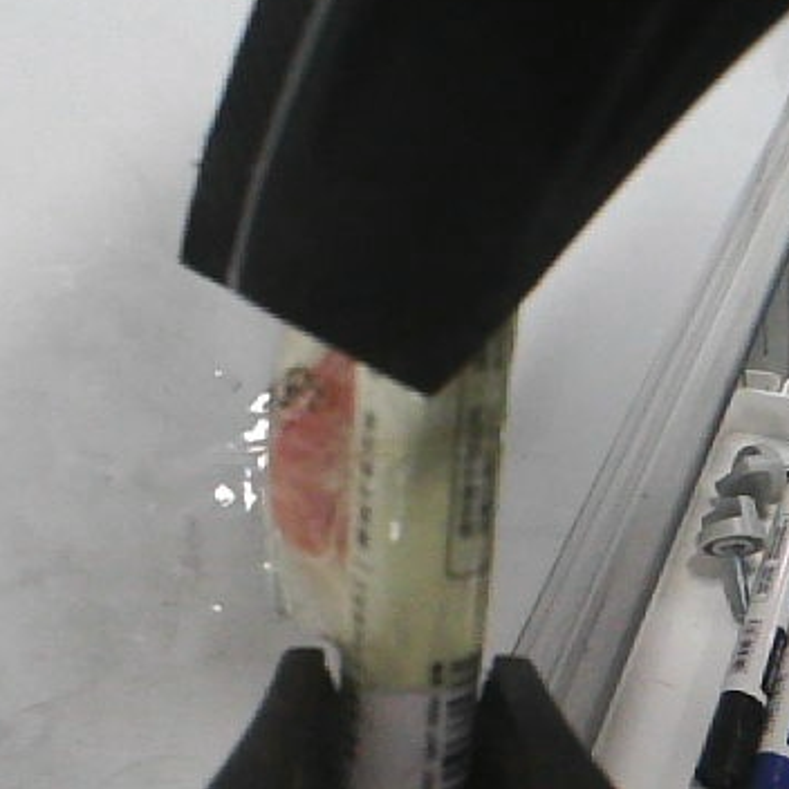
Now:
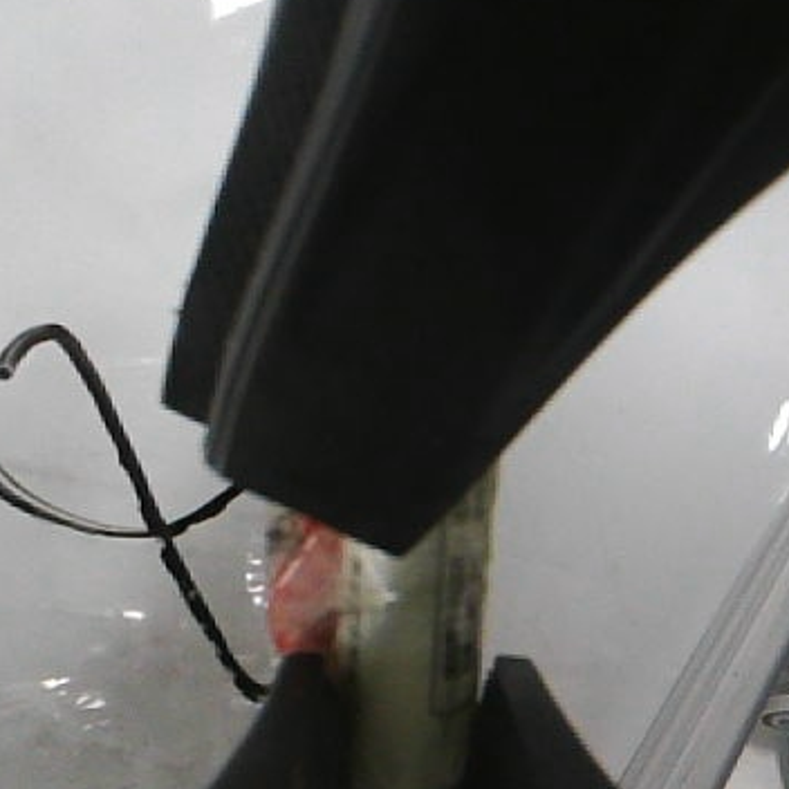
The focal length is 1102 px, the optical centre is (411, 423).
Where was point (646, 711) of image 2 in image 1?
[548, 551]
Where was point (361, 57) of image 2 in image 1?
moved
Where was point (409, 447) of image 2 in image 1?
moved
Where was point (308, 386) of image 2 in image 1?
moved
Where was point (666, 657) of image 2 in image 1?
[566, 489]
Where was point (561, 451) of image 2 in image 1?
hidden
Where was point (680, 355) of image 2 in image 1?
hidden
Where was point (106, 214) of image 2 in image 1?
out of view
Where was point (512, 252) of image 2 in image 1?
moved
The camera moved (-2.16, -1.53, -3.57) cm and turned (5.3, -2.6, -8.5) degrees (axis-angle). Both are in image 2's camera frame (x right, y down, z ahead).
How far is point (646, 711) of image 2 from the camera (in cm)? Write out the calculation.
Match in image 1: (548, 551)
Lens distortion: small
With the camera's turn undone = (548, 551) rotated by (-5.3, 2.6, 8.5) degrees = (573, 680)
Shift in x = 573 - 646 = -73 px
Pixels from centre = 573 - 411 = 162 px
Depth = (focal length * move right - pixels from centre * move ahead) / shift = (1102 * (-2.16) - 162 * (-3.57)) / (-73) = (-2380.32 - (-578.34)) / (-73) = -1801.98 / (-73) = 24.7 cm
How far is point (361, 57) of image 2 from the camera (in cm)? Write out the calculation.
Match in image 1: it moved, so can't triangulate
Depth ~ 7.7 cm
